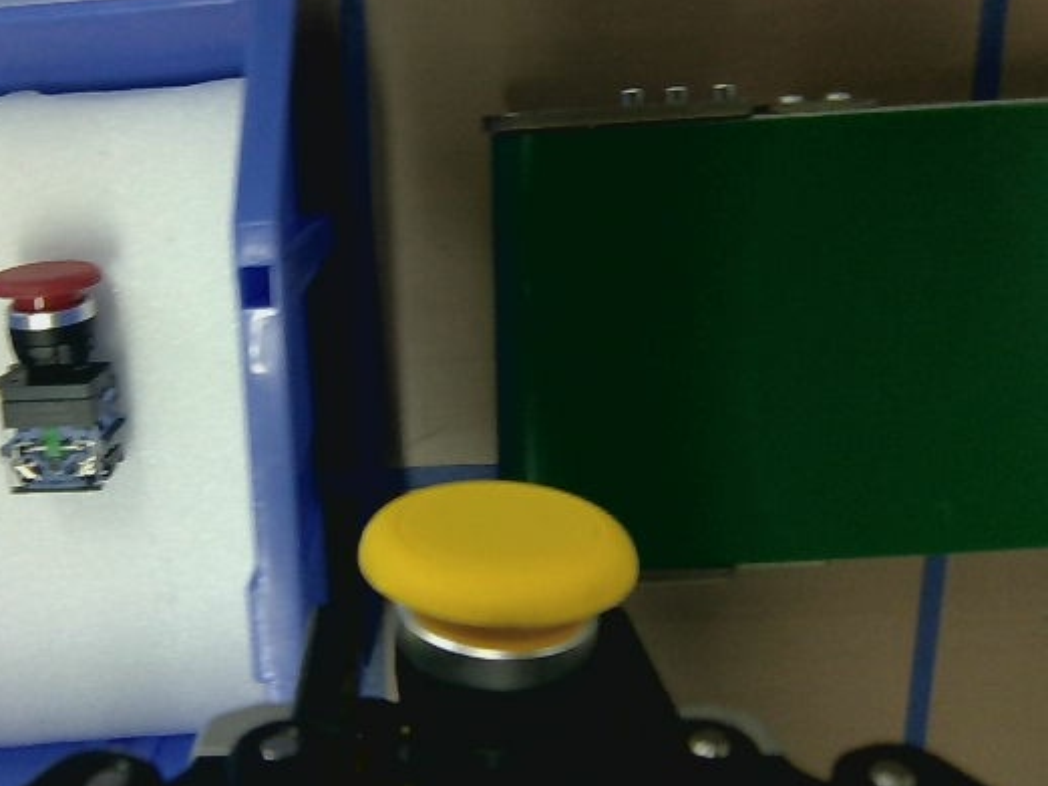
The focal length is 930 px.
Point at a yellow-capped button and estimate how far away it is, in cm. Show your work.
Pixel: (499, 563)
Opposite edges: (358, 550), (637, 578)
Size in the image = sqrt((637 - 358)^2 + (578 - 550)^2) = 280 px
Actual size: about 4.3 cm
Distance from the camera = focal length * actual size / size in the image = 930 * 4.3 / 280 = 14.3 cm
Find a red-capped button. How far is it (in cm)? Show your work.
Pixel: (39, 286)
Opposite edges: (42, 261), (46, 310)
Size in the image = sqrt((46 - 42)^2 + (310 - 261)^2) = 49 px
Actual size: about 1.7 cm
Distance from the camera = focal length * actual size / size in the image = 930 * 1.7 / 49 = 32.3 cm
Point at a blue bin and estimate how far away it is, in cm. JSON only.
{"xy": [155, 1], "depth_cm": 28.7}
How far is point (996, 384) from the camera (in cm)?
30.8
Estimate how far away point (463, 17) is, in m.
0.351
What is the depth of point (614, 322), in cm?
30.5
